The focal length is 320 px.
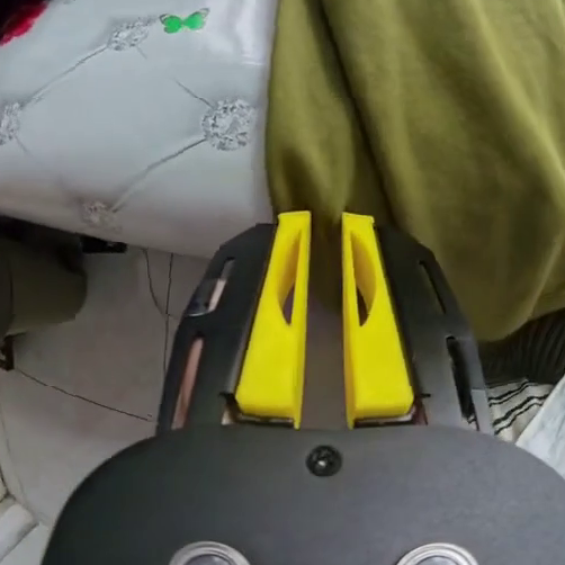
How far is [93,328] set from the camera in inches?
47.65

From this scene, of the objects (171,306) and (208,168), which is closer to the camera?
(208,168)

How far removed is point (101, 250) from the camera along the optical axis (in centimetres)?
116.2

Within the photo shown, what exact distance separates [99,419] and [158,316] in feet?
1.823

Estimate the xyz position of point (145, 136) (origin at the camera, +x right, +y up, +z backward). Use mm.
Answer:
(-103, 100, -204)

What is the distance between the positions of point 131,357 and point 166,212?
1.166m

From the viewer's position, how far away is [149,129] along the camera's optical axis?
203 millimetres

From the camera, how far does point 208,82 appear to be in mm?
197

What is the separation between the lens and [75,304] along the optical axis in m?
1.148

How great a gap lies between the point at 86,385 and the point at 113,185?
1.331 meters

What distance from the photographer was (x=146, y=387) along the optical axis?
3.940ft

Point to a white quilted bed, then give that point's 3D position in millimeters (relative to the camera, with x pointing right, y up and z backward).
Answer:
(126,61), at (-136, 169, -201)

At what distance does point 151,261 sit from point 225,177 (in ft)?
3.565

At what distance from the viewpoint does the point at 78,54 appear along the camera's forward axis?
0.666ft

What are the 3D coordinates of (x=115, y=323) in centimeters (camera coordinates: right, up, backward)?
(-67.0, -18.5, -120.4)

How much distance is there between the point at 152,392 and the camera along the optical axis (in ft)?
3.933

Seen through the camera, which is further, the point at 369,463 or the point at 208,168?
the point at 208,168
